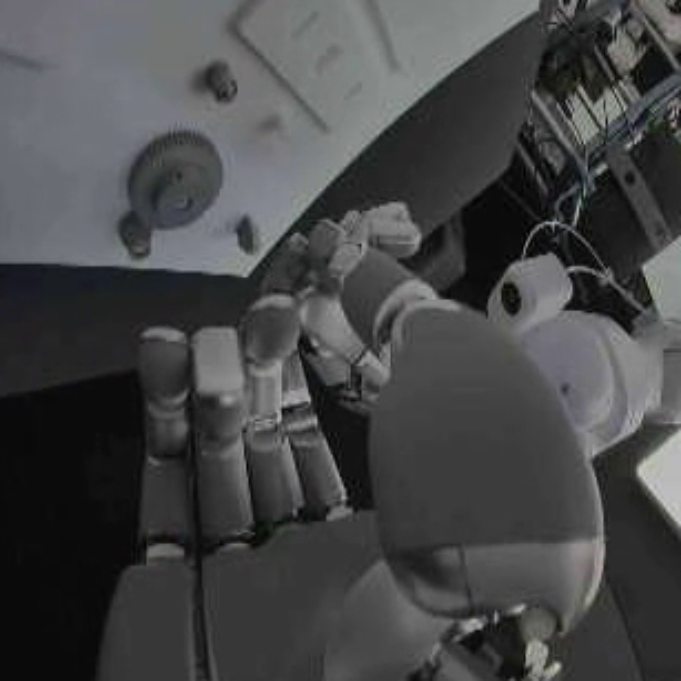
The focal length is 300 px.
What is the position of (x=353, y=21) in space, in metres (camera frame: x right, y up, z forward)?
(0.006, 0.149, 0.137)

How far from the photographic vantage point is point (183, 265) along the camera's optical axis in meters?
0.25

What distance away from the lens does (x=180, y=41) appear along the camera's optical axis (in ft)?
0.34

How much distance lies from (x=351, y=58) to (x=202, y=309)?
0.28 meters

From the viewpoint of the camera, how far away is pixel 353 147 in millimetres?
256

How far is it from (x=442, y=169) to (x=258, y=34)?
1.166 ft

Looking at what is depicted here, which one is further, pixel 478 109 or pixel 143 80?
pixel 478 109

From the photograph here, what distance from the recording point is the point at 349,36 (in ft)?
0.48

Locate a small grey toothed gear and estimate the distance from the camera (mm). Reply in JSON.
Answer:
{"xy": [171, 178], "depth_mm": 149}

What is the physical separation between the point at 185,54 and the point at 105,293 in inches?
7.11

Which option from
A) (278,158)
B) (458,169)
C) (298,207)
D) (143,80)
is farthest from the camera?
(458,169)

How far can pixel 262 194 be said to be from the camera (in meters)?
0.24

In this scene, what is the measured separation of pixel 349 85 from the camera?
181 millimetres

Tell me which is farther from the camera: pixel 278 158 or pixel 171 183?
pixel 278 158

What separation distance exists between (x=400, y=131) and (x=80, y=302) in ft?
1.05

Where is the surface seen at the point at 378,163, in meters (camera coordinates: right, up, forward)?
(0.040, 0.155, 0.304)

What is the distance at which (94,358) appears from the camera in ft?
0.89

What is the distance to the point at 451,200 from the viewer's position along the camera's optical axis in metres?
0.55
